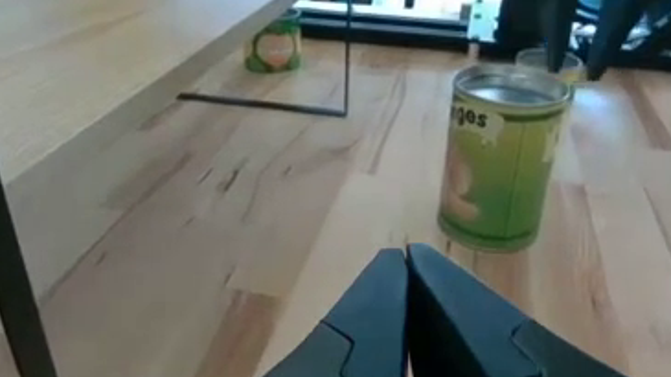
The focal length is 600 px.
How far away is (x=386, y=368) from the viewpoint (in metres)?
0.064

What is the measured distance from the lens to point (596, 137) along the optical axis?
520 mm

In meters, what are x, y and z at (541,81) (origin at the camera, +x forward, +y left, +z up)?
(0.334, -0.117, 0.061)

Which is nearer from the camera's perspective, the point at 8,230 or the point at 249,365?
the point at 8,230

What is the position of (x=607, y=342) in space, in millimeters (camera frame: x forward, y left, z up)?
(308, -142, -80)

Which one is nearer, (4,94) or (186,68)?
(4,94)

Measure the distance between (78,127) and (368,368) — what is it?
144 mm

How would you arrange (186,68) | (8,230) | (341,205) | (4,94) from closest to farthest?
(8,230), (4,94), (186,68), (341,205)

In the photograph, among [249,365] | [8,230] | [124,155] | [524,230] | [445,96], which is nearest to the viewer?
[8,230]

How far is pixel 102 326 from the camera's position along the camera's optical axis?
31.1 cm

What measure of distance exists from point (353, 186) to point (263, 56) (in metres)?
0.256

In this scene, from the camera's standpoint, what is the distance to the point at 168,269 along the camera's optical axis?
1.154 feet

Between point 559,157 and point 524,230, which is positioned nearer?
point 524,230

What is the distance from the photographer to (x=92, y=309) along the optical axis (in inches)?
12.66

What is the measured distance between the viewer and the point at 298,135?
0.508m

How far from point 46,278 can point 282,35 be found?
0.372 metres

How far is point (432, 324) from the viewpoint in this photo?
84 mm

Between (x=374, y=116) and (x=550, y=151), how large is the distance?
22.4 cm

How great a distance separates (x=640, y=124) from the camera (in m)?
0.547

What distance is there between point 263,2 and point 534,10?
18.03 inches

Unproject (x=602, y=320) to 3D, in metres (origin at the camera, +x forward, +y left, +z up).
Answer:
(0.323, -0.145, -0.072)

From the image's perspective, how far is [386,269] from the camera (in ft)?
0.309

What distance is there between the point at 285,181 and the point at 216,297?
130mm
